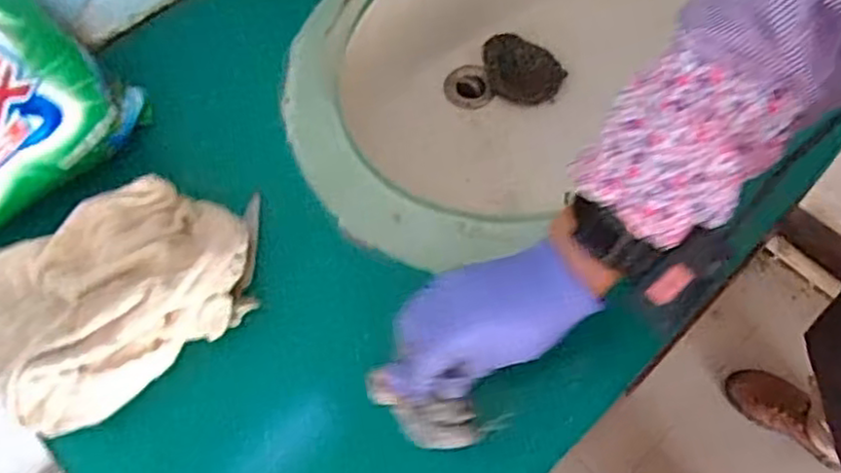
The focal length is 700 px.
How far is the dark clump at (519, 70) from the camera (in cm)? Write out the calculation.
Edges: (482, 72), (567, 72)
True size ~ 9.5 cm
Size in the image = 567 - 482 = 85 px
Distance = focal length * true size / size in the image = 700 * 9.5 / 85 = 78.2 cm
